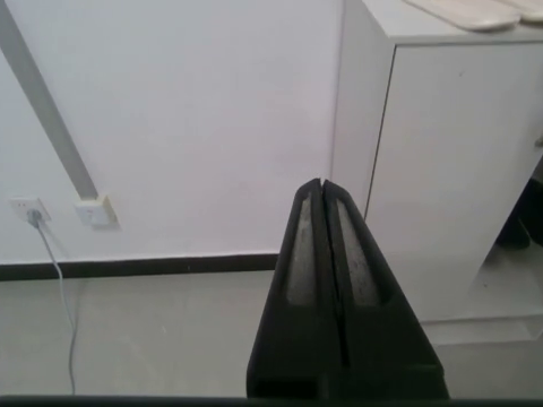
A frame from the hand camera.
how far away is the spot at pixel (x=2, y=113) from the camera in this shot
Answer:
66.2 cm
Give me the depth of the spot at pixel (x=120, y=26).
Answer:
56.3 cm
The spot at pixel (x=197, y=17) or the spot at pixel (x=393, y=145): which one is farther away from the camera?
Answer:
the spot at pixel (x=197, y=17)
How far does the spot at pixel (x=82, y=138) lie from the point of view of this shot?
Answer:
69.0 cm
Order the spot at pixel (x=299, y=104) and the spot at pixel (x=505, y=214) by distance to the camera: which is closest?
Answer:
the spot at pixel (x=505, y=214)
